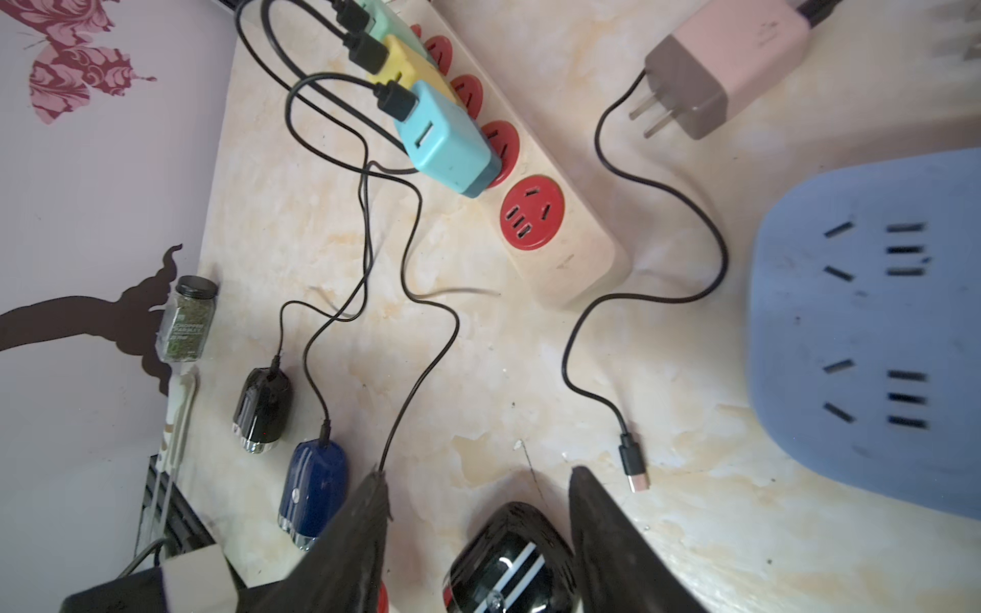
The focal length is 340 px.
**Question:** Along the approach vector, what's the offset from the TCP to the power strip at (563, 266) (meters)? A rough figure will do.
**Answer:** The approach depth from the fingertips to the power strip at (563, 266) is about 0.09 m.

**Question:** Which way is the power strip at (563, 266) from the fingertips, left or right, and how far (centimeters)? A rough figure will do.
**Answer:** With respect to the gripper tips, the lateral displacement of the power strip at (563, 266) is 4 cm right.

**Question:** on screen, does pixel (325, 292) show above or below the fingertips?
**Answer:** Pixel (325, 292) appears above the fingertips in the camera image.

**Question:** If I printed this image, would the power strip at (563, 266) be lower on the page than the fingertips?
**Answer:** No.

